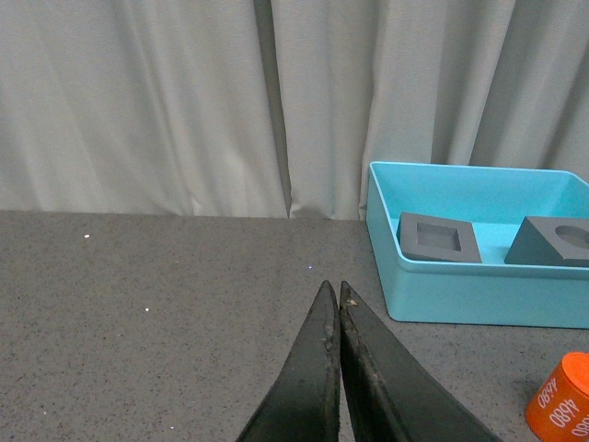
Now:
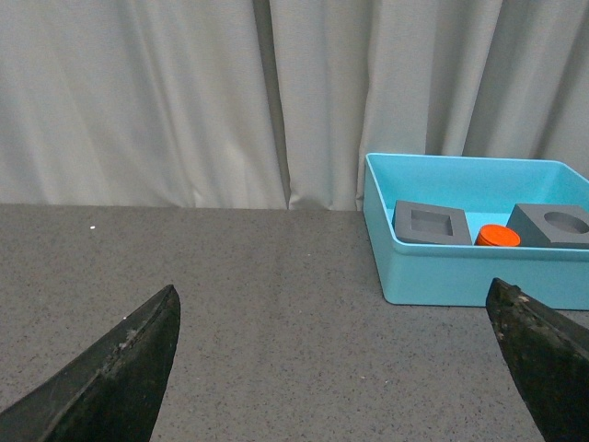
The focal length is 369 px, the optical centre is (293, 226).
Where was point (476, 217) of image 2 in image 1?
[483, 230]
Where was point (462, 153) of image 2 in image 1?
[469, 162]
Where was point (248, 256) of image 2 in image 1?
[247, 268]
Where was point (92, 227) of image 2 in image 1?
[86, 236]
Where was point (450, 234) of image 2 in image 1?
[458, 249]
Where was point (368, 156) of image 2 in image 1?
[372, 164]
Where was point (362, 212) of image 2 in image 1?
[365, 221]
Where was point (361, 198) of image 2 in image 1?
[364, 207]
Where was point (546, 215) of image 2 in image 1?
[557, 230]
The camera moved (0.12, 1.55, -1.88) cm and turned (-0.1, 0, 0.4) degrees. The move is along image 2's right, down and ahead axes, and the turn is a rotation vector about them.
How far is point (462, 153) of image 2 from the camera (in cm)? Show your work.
Match in image 1: (469, 162)
Lens distortion: small
With the camera's turn undone = (469, 162) rotated by (0.1, 0, -0.4) degrees = (469, 160)
Shift in x = 469 - 462 = 7 px, too small to triangulate
Depth: about 61.6 cm
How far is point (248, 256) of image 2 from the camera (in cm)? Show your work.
Match in image 1: (247, 268)
Lens distortion: small
With the camera's turn undone = (247, 268) rotated by (0.1, 0, -0.4) degrees = (247, 268)
Shift in y = 268 - 256 = 12 px
Pixels from centre = 268 - 226 = 42 px
Depth = (focal length * move down - pixels from centre * move ahead) / shift = (369 * 1.55 - 42 * (-1.88)) / 12 = (571.95 - (-78.96)) / 12 = 650.91 / 12 = 54.2 cm
